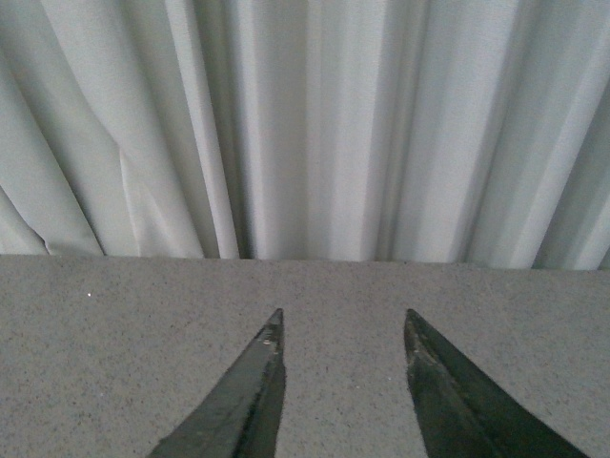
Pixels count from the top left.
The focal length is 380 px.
camera depth of pixel (325, 373): 0.400 m
range pixel (49, 86) to pixel (325, 373): 0.477 m
pixel (49, 86) distance to camera: 0.465 m
pixel (557, 405) observed depth: 0.369 m
distance camera to pixel (62, 419): 0.356 m
camera range to pixel (391, 184): 0.555 m
